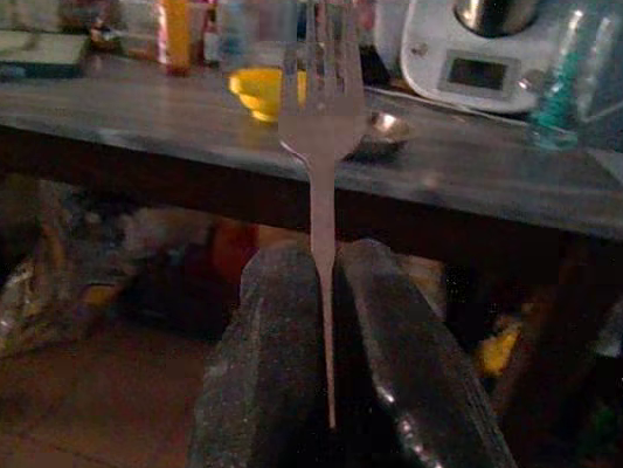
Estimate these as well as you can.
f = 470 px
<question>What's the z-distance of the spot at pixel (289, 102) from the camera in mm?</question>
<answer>130 mm</answer>
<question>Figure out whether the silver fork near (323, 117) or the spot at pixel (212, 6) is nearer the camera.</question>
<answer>The silver fork near (323, 117)</answer>
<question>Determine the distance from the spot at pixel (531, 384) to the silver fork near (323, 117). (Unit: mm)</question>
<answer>566 mm</answer>
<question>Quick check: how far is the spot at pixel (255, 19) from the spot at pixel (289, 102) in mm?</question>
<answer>890 mm</answer>
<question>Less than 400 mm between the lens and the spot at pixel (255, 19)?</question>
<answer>No</answer>
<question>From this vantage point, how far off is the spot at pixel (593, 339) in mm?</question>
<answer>531 mm</answer>
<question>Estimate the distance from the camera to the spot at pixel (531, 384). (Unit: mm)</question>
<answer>581 mm</answer>
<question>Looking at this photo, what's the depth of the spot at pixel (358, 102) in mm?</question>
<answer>129 mm</answer>
